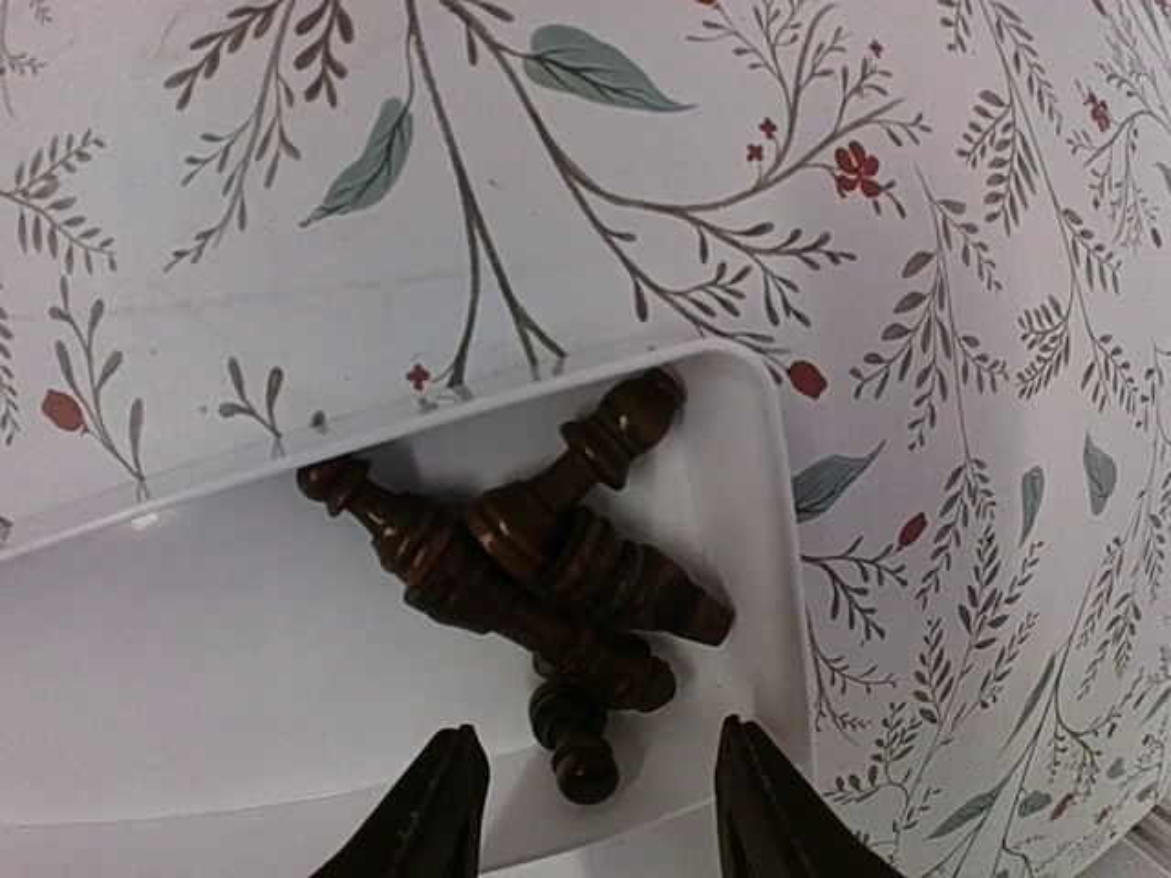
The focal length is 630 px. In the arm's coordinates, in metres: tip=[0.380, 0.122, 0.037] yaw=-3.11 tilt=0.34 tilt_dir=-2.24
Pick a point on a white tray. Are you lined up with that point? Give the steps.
White tray: pixel (225, 685)
Spot straight below the gripper: (572, 691)
Error right in the image ≈ -0.071 m
Error up in the image ≈ 0.000 m
Image right, in the arm's axes = (cos(yaw), sin(yaw)) = (cos(-3.11), sin(-3.11)) = (-1.000, -0.032)
Image up, in the arm's axes = (-sin(yaw), cos(yaw)) = (0.032, -1.000)
Move = error right · image right + error up · image up = -0.071 · (-1.000, -0.032) + 0.000 · (0.032, -1.000) = (0.071, 0.002) m
Target = tip + move = (0.380, 0.122) + (0.071, 0.002) = (0.451, 0.124) m
Distance to move = √(0.071² + 0.002²) = 0.071 m
Lined up (within 0.02 m)? 0.071 ≥ 0.02, so no
